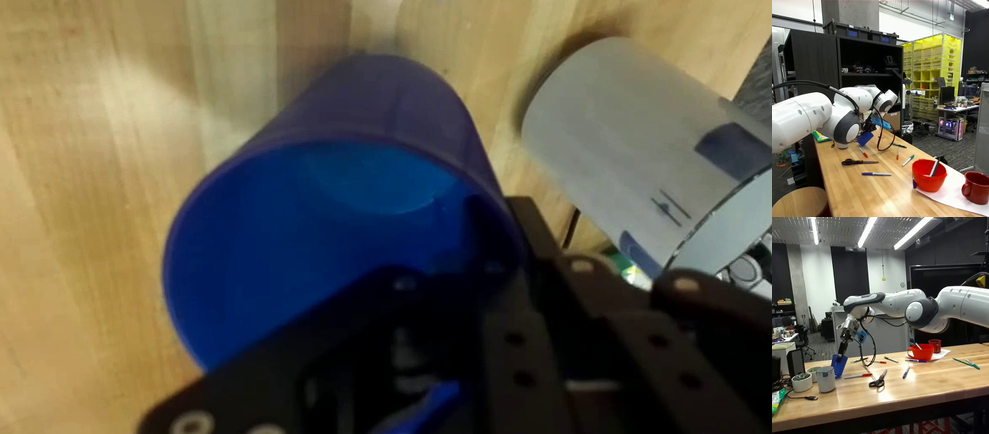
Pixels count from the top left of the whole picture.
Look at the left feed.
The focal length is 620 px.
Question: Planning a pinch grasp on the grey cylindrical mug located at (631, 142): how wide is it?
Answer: 2.7 inches

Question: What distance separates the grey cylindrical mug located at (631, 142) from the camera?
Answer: 9.2 inches

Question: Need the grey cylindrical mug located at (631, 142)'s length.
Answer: 4.3 inches

